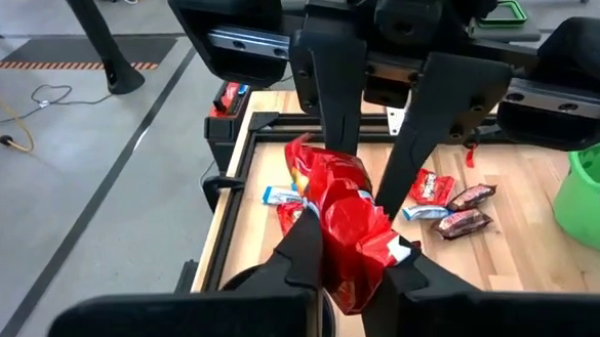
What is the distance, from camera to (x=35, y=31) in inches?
129.56

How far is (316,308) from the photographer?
0.115ft

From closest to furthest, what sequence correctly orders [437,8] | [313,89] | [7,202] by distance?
[437,8], [313,89], [7,202]

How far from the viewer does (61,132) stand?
2214 millimetres

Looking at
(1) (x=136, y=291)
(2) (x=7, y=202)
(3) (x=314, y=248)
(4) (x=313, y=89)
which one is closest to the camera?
(3) (x=314, y=248)

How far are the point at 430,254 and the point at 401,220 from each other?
72mm

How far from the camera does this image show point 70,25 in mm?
3340

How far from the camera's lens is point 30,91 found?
8.482 ft

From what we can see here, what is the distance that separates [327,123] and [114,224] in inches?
71.81

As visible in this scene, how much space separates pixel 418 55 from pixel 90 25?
260.6cm

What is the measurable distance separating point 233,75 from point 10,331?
1780 millimetres

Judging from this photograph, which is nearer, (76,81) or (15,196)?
(15,196)

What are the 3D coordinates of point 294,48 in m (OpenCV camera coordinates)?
(-0.002, -0.045, 0.126)

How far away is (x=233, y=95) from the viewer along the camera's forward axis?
159.4 cm

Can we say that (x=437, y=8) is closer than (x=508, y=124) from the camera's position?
Yes

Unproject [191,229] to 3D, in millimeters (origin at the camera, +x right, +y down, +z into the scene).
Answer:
(-517, 293, 1597)

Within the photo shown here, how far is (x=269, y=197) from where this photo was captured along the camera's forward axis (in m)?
0.605

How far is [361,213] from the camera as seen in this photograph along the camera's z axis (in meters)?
0.089

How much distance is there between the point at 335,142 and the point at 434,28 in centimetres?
5.6

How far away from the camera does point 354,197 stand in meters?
0.094

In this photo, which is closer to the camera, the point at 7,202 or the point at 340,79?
the point at 340,79

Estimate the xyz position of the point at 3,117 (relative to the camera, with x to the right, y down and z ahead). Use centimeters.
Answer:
(-209.3, -36.2, 237.8)

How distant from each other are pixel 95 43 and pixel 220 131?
57.23 inches
